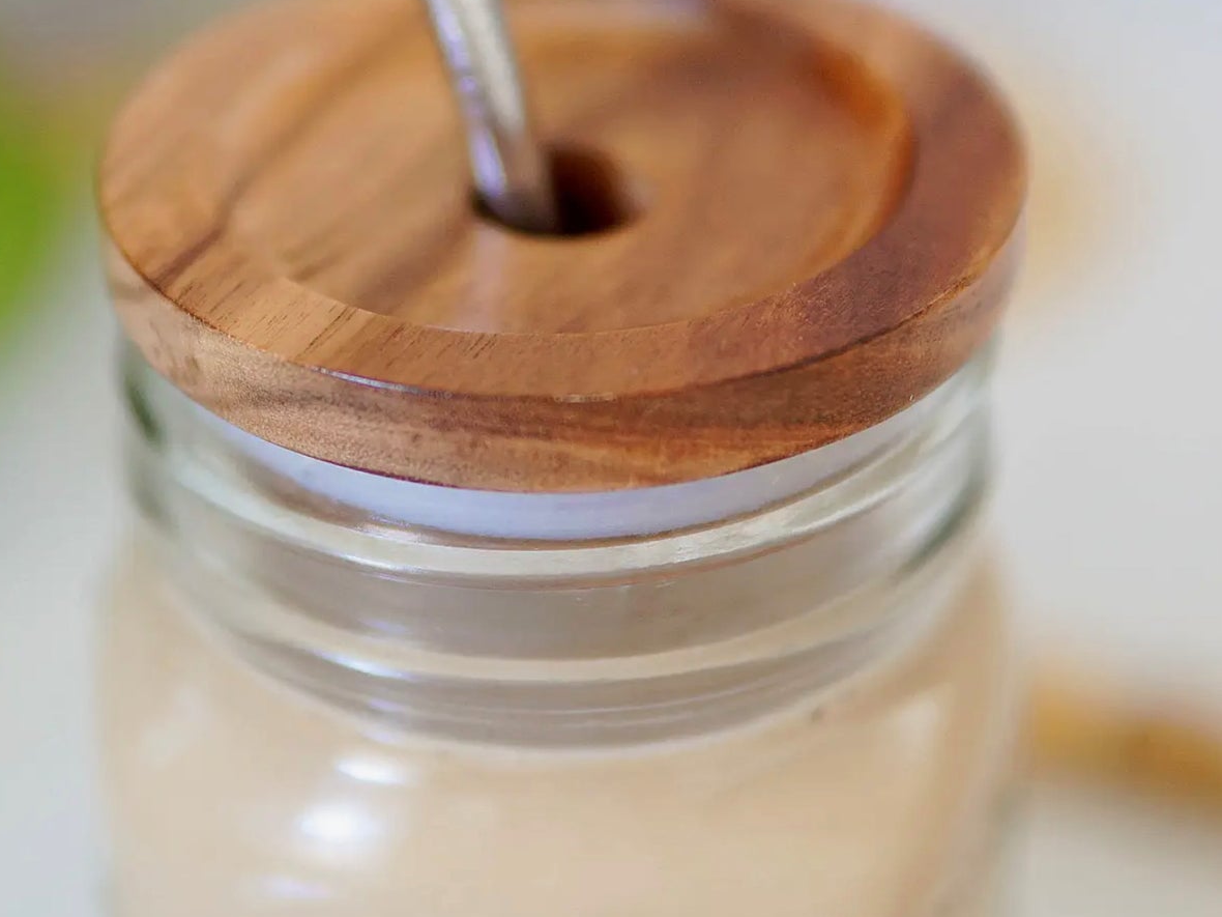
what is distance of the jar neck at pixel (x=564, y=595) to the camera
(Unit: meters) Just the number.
0.231
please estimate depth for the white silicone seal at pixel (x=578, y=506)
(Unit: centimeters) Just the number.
22.2
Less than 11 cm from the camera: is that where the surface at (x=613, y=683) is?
No
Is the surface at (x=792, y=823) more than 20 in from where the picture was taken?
No
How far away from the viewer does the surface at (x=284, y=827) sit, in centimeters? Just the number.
25.2
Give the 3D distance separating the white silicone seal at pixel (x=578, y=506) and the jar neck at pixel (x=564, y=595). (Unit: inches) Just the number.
0.5
